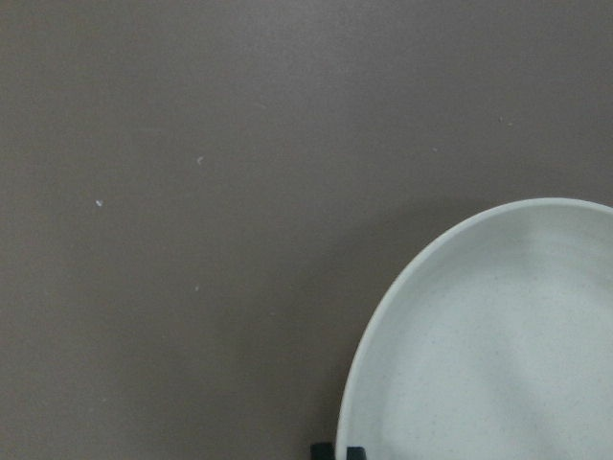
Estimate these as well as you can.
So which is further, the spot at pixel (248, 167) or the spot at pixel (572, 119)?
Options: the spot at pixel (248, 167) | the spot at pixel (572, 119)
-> the spot at pixel (572, 119)
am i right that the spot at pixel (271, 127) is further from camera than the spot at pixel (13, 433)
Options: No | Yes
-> Yes
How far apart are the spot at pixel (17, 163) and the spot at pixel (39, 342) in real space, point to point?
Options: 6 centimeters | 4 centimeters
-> 6 centimeters
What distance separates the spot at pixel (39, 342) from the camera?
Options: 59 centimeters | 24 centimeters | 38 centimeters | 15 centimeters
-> 15 centimeters
